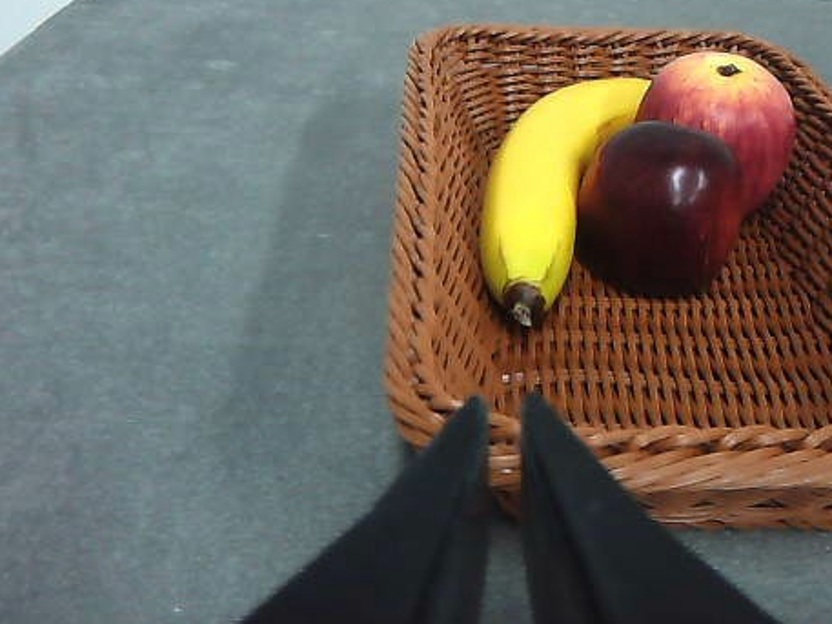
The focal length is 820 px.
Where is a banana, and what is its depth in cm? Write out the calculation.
Position in the image: (541, 157)
Edges: (491, 162), (577, 199)
Span in pixels = √((577 − 491)² + (199 − 162)²) = 94 px
Actual span ≈ 4.0 cm
Distance from the camera = focal length × actual span ÷ span in pixels = 820 × 4.0 ÷ 94 = 34.9 cm
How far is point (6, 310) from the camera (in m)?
0.323
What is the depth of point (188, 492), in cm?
25.6
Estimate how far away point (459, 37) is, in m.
0.424
